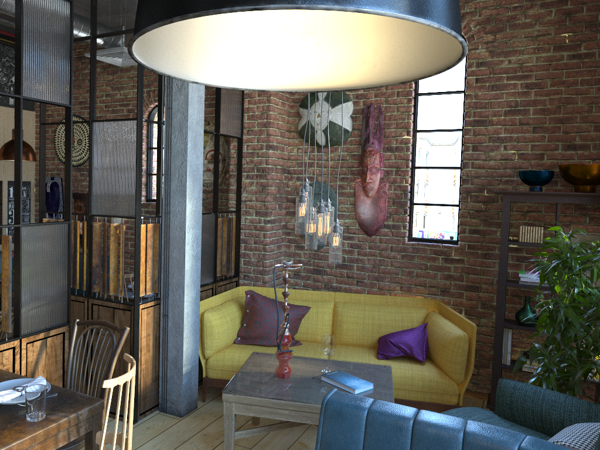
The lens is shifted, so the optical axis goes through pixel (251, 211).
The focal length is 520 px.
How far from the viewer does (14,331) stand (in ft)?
8.97

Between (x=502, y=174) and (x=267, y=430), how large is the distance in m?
2.61

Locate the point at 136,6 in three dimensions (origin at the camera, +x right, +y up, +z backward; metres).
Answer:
(-1.09, 1.94, -4.87)

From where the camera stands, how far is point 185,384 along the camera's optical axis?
368cm

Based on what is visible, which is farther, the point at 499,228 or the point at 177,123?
the point at 499,228

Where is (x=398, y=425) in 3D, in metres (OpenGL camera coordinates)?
(0.54, -0.79, -1.90)

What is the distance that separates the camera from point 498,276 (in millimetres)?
3720

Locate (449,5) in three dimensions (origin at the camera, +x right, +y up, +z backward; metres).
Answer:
(0.26, 0.27, -0.68)

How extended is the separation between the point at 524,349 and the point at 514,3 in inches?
104

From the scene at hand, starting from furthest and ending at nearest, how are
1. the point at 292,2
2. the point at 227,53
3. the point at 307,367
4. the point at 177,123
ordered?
the point at 177,123
the point at 307,367
the point at 227,53
the point at 292,2

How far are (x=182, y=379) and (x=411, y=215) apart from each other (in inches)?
91.0

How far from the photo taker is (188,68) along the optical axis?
1.01m

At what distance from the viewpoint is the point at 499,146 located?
4002 mm

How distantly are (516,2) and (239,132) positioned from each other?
240 centimetres

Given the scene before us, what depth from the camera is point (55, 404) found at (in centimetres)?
216

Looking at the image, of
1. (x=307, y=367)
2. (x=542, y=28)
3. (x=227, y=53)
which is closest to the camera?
(x=227, y=53)

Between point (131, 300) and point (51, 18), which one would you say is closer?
point (51, 18)

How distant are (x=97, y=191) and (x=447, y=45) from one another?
315 cm

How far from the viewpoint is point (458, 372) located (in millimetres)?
3514

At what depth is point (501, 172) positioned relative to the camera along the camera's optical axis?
400 cm

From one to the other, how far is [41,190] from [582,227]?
4.02 meters

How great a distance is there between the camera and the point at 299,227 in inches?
119

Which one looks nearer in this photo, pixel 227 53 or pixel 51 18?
pixel 227 53
